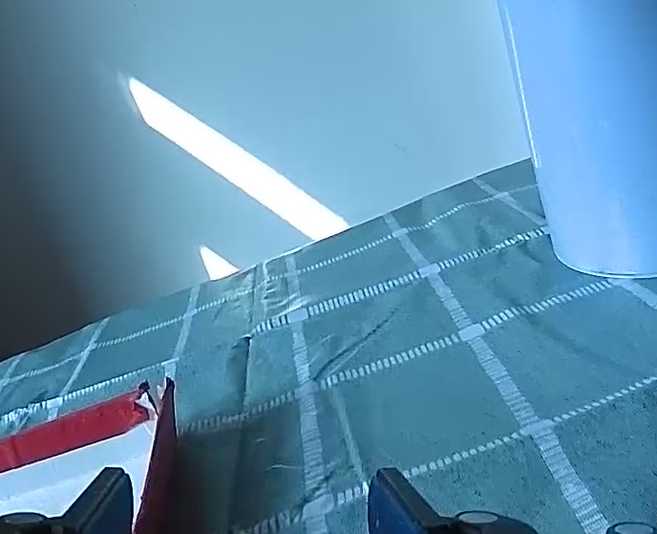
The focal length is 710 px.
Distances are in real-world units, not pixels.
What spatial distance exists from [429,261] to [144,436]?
0.753ft

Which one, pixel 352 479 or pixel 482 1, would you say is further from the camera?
pixel 482 1

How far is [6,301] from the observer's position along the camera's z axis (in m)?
1.27

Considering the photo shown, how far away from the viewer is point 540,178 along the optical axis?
417mm

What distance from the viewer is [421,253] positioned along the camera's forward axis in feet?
1.67

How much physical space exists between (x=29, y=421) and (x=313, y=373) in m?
0.22

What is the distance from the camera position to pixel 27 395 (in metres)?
0.52

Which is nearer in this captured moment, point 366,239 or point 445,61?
point 366,239

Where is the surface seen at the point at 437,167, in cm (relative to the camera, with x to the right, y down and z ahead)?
(16.2, -14.6, 104.0)

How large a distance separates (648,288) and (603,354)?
0.07m

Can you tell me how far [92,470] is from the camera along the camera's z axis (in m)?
0.35

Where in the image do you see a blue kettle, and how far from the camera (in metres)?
(630, 57), 0.319 metres

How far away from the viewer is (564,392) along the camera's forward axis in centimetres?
28.5

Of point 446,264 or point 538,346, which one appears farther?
point 446,264

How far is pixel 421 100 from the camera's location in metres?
1.01

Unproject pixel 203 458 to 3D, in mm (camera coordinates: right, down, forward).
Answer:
(-60, 93, 338)

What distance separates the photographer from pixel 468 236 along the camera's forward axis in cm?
50.3

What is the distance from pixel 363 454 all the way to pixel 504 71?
2.592 feet
